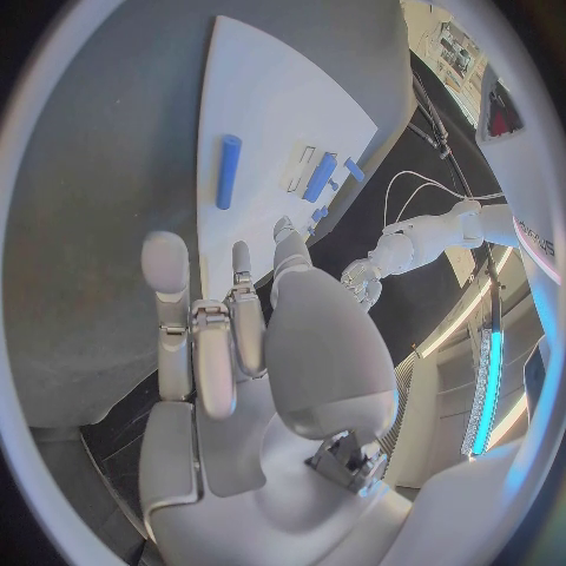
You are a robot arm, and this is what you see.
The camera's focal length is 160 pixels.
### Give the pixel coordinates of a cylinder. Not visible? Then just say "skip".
(x=226, y=171)

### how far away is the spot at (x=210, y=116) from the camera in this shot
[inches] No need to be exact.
3 in

